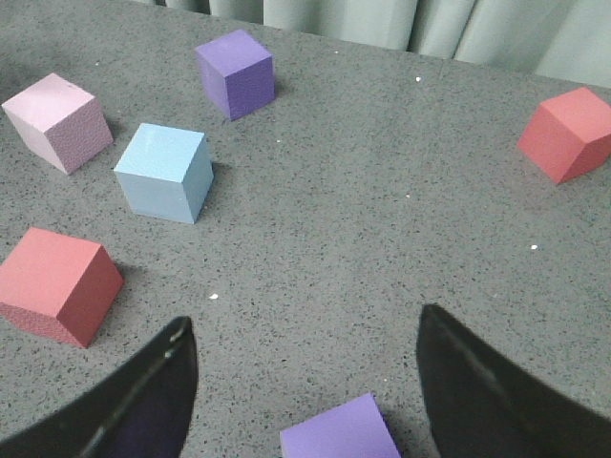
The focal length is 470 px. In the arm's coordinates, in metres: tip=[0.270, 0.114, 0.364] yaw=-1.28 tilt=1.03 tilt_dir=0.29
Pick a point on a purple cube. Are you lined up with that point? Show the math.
Purple cube: at (236, 67)
Where the gripper would land if it went straight down: below the image
Offset right in the image ≈ -0.072 m
Offset up in the image ≈ 0.372 m
Image right, in the arm's axes = (cos(yaw), sin(yaw)) = (cos(-1.28), sin(-1.28)) = (0.287, -0.958)
Image up, in the arm's axes = (-sin(yaw), cos(yaw)) = (0.958, 0.287)
Move = offset right × image right + offset up × image up = -0.072 × (0.287, -0.958) + 0.372 × (0.958, 0.287) = (0.336, 0.176) m
New position = tip + move = (0.270, 0.114) + (0.336, 0.176) = (0.606, 0.290) m
Distance to move = √(0.336² + 0.176²) = 0.379 m
Lined up (within 0.02 m)? 0.379 ≥ 0.02, so no
